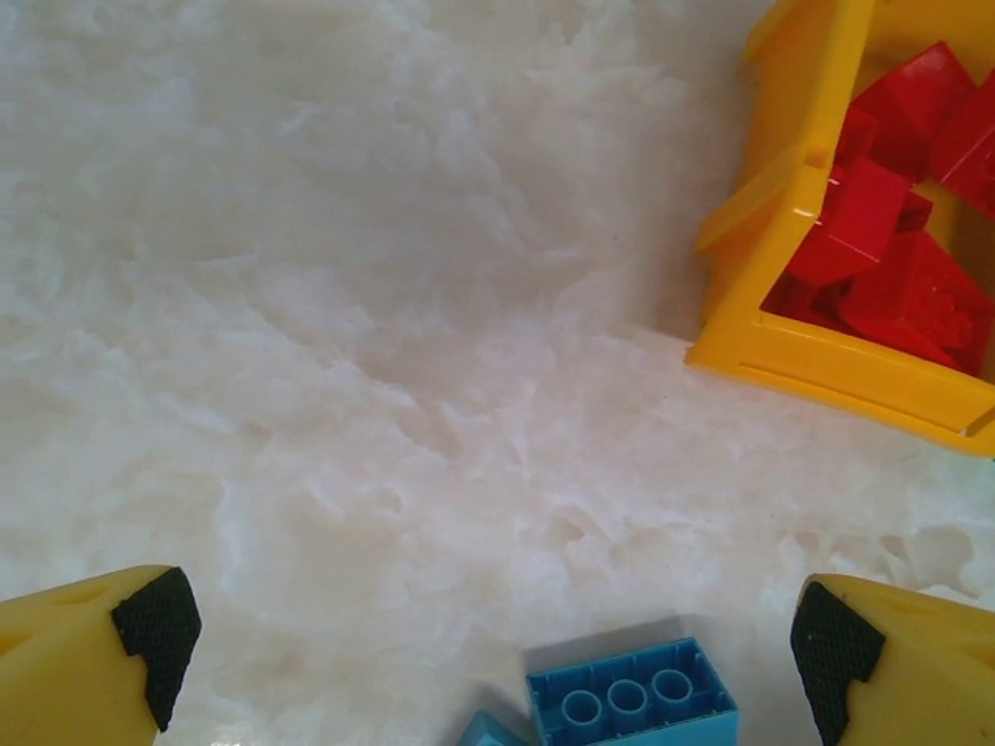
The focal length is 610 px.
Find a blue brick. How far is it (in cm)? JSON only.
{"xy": [661, 695], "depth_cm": 20.4}
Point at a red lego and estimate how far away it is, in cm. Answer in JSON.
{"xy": [918, 303], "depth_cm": 19.9}
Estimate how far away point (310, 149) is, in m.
0.240
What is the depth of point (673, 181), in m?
0.253
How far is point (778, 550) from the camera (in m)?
0.238
